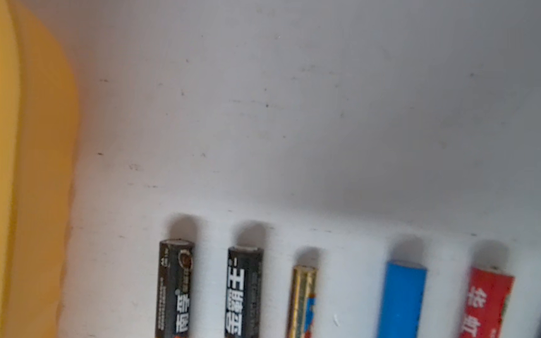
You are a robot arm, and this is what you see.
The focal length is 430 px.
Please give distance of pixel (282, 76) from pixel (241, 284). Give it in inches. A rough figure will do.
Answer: 3 in
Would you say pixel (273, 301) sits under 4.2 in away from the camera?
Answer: no
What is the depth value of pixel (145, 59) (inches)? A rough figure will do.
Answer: 7 in
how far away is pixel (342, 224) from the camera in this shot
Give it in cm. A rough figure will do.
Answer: 17 cm
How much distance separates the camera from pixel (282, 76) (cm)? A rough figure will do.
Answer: 17 cm
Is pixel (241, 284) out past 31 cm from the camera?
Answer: no
